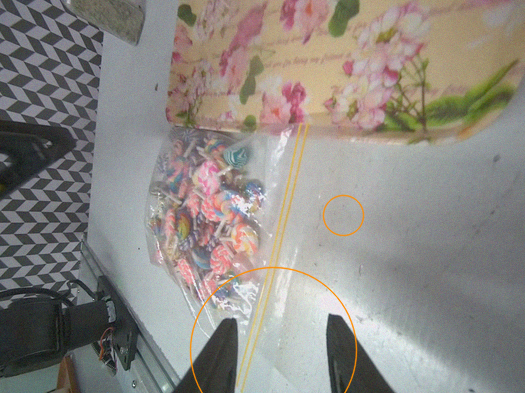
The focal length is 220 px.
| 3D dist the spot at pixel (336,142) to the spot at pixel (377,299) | 9 cm. |
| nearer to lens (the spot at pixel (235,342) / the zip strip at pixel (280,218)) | The spot at pixel (235,342). |
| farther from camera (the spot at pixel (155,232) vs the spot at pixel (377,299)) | The spot at pixel (155,232). |
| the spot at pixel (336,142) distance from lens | 14 cm. |
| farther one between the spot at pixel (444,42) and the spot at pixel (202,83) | The spot at pixel (202,83). |
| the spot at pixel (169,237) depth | 22 cm. |
